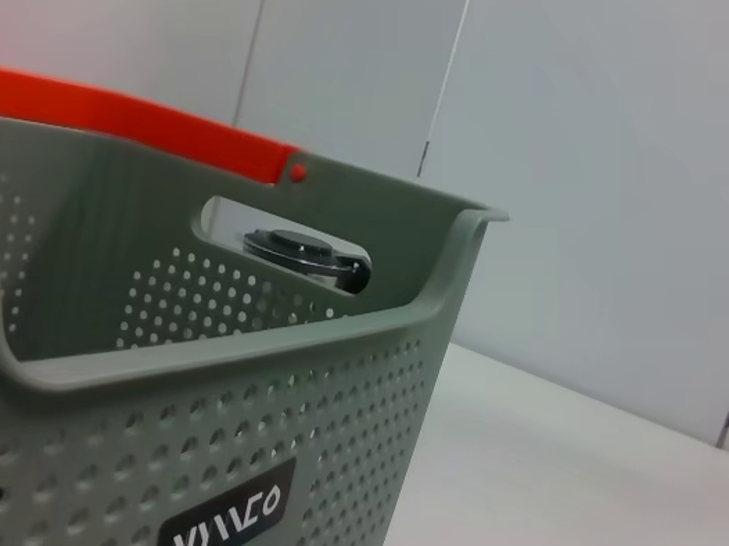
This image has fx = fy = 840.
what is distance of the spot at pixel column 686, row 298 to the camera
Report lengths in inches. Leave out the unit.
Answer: 32
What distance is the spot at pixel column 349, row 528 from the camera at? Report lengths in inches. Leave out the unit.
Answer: 13
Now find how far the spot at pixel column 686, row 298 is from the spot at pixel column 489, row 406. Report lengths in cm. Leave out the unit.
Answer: 23
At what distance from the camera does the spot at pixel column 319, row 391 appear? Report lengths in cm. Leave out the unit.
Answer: 25
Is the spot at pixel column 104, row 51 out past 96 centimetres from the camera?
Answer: no
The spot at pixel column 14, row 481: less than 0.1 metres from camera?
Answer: no
